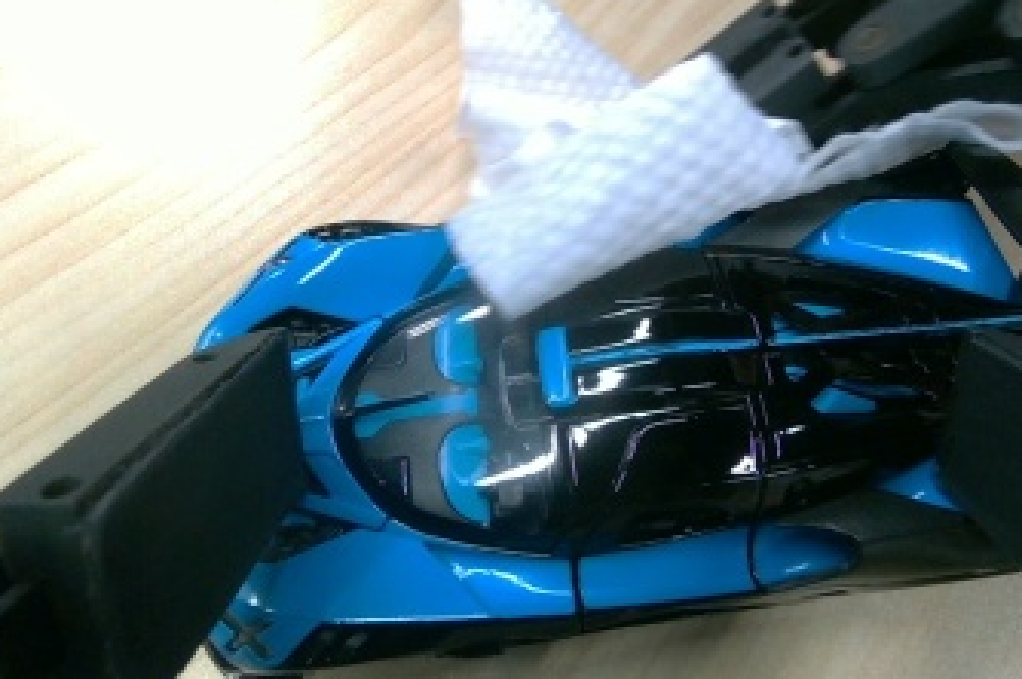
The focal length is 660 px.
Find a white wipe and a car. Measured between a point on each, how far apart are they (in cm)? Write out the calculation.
White wipe: at (622, 163), depth: about 8.7 cm
Car: at (637, 457), depth: about 8.3 cm
Gap in the image plane: about 3.8 cm
Depth gap = 8.7 - 8.3 = 0.4 cm
Distance = sqrt(gap in the image plane^2 + depth gap^2) = sqrt(3.8^2 + 0.4^2) = 3.8 cm
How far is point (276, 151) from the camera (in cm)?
14.4
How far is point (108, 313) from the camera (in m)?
0.123
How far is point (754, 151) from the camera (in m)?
0.095
